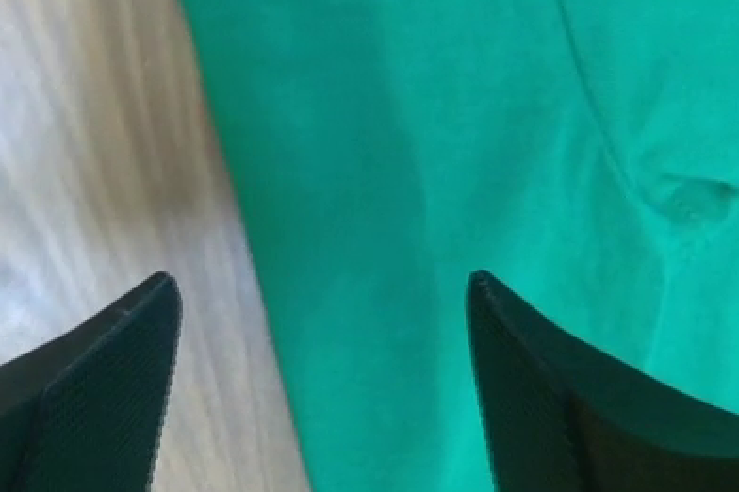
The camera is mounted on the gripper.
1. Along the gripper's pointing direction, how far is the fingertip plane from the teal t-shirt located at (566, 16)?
5.8 cm
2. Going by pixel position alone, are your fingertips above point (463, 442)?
yes
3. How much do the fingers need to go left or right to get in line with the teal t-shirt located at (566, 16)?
right: 5.6 cm
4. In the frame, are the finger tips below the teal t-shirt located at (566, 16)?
yes
